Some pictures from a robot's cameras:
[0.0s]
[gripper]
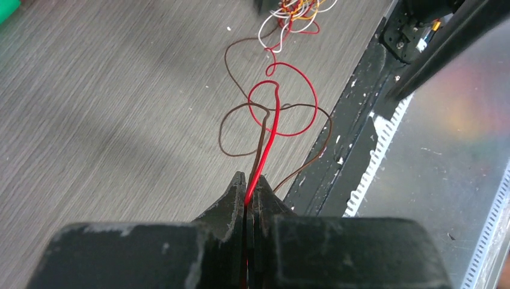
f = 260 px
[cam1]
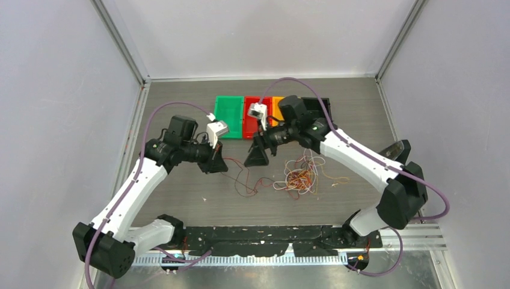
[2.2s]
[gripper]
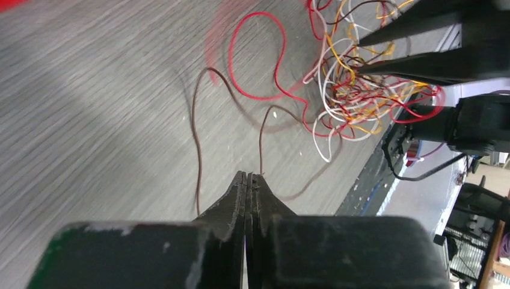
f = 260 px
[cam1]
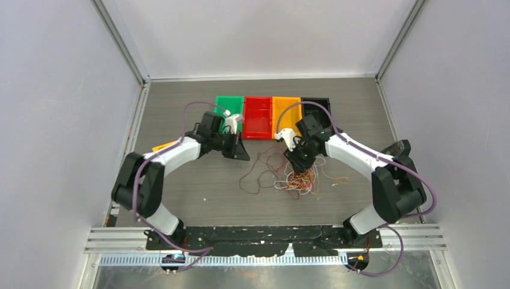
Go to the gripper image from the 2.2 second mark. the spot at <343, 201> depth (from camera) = 37.7cm
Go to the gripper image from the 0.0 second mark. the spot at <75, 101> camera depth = 27.1cm
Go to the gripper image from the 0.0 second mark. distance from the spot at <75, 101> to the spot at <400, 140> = 48.1cm
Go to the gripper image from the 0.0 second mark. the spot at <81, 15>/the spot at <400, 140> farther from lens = the spot at <400, 140>
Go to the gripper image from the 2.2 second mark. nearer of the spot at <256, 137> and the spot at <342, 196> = the spot at <256, 137>
